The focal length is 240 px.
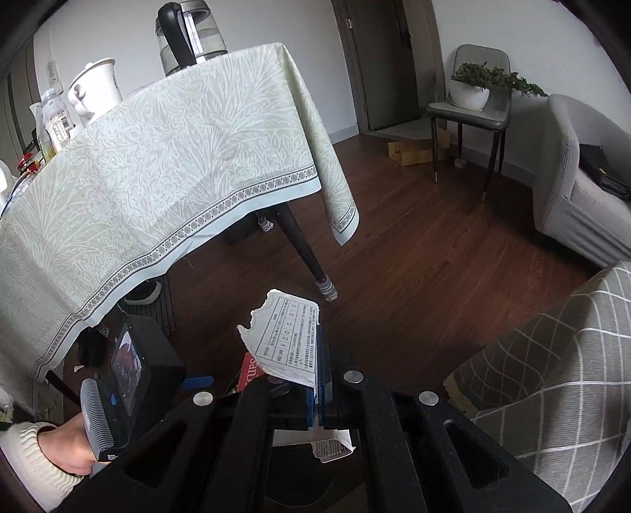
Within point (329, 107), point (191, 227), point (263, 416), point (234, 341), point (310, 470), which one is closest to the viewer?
point (263, 416)

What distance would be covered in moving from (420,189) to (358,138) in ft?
3.379

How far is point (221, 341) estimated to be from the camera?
0.773m

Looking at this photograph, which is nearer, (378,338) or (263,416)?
(263,416)

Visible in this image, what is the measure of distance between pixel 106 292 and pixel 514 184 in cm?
182.6

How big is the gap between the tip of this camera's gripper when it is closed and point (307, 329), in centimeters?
2.2

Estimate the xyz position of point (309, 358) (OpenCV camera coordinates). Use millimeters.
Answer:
(-2, 38, 96)

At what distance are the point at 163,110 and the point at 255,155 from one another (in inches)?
6.82

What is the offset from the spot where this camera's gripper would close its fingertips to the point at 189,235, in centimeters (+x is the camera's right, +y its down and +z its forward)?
(-21.1, -8.8, 23.6)

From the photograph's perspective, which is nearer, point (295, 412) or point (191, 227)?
point (295, 412)

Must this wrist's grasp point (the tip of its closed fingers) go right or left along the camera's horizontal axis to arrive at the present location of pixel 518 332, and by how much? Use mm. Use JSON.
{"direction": "right", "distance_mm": 268}

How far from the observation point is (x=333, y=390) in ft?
0.267

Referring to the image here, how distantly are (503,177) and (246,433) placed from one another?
169.8cm

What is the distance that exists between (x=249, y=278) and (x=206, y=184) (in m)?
0.645

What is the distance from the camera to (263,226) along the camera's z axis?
112.8 cm

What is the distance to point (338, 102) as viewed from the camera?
1.712 m

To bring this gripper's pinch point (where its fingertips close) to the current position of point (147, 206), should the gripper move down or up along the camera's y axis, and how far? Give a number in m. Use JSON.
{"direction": "up", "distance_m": 0.127}

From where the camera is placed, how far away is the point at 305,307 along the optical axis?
121 millimetres

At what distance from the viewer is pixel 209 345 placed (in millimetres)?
772

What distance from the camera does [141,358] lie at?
0.398 ft

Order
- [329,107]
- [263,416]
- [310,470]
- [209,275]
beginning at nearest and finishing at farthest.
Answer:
[263,416]
[310,470]
[209,275]
[329,107]

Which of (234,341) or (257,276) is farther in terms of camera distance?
(257,276)

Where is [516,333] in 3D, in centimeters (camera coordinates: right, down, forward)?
(26.9, 8.9, 23.0)

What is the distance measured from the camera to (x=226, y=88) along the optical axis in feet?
0.899

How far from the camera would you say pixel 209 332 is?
31.94 inches

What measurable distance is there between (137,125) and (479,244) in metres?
1.085

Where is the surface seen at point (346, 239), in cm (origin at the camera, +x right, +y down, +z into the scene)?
(7.0, -5.9, 52.4)
